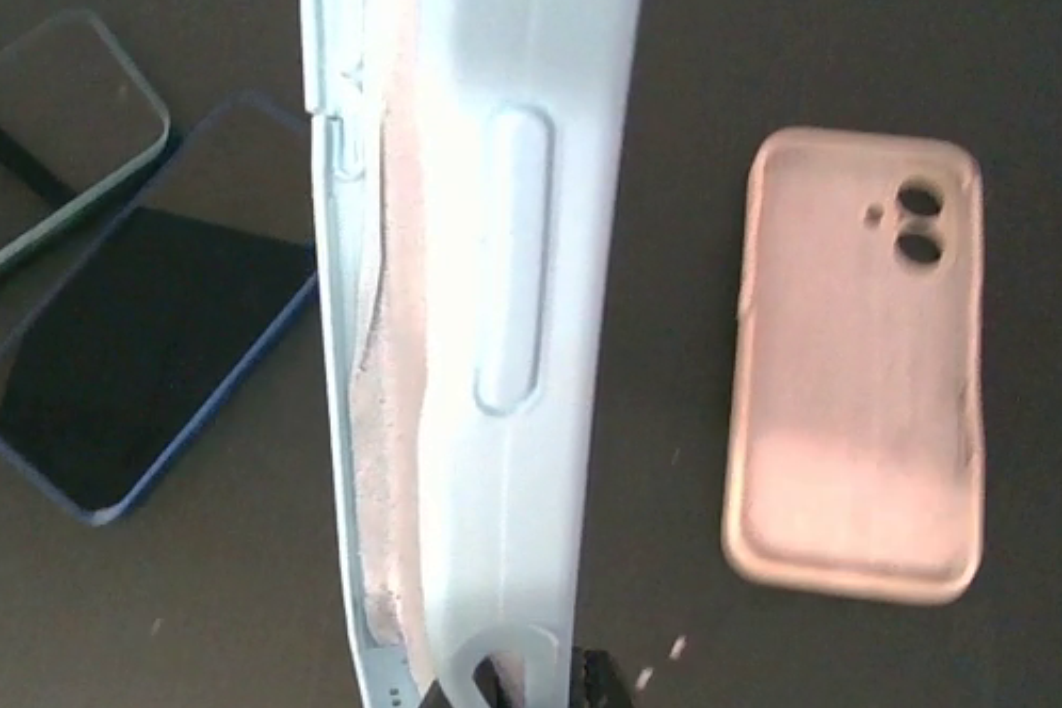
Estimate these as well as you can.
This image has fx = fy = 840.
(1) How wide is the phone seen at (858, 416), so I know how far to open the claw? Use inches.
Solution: Roughly 3.0 in.
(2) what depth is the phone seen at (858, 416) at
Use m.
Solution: About 0.268 m.
